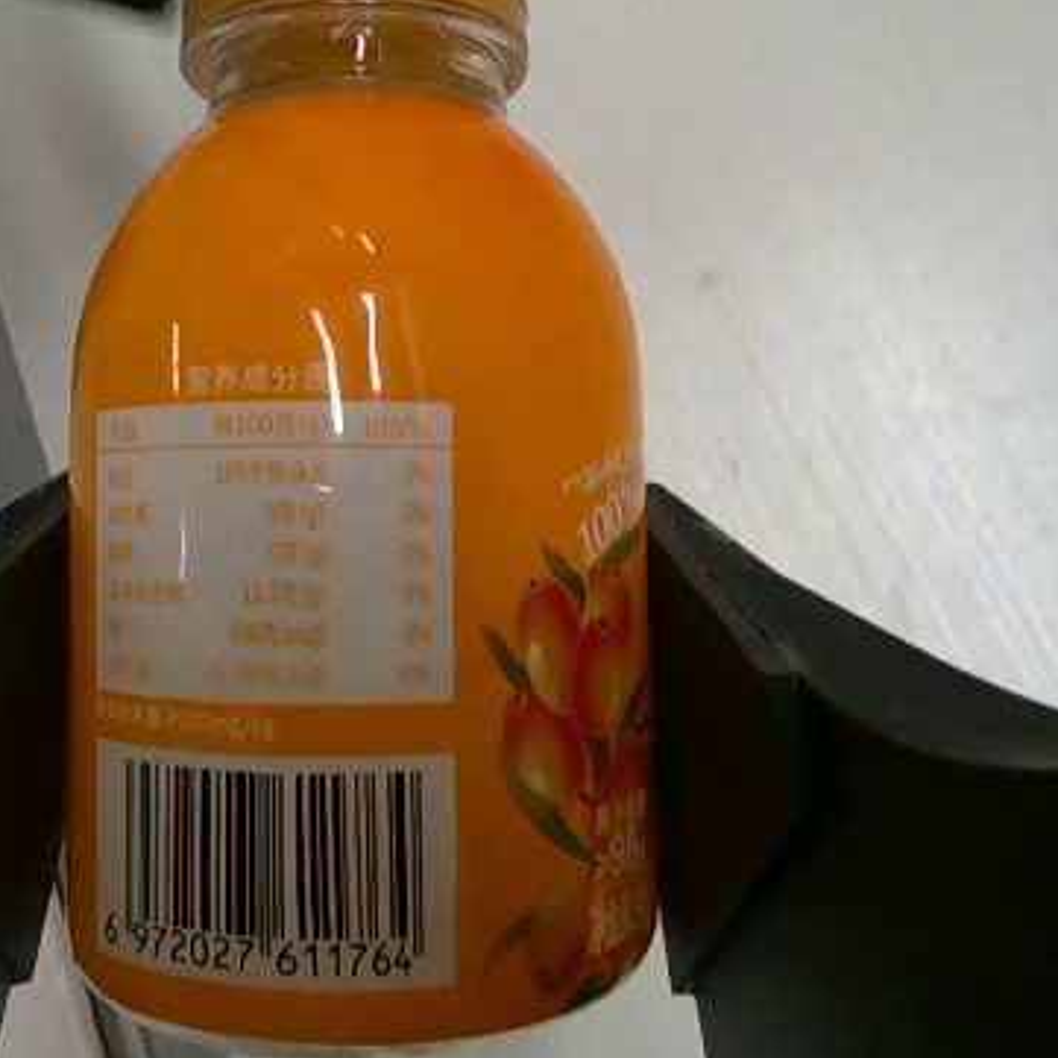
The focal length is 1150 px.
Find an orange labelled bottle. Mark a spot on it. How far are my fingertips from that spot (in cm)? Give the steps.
Where the fingertips would meet: pixel (365, 511), depth ~ 14.9 cm
Orange labelled bottle: pixel (364, 804), depth ~ 10.0 cm
Ahead = object depth - fingertip depth = 10.0 - 14.9 = -4.9 cm
Right of the fingertips ~ 0.2 cm
Down from the fingertips ~ 2.0 cm
Distance = sqrt(ahead**2 + right**2 + down**2) = sqrt((-4.9)**2 + 0.2**2 + 2.0**2) = 5.3 cm
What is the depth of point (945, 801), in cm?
6.0
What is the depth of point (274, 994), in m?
0.098
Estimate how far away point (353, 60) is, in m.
0.123
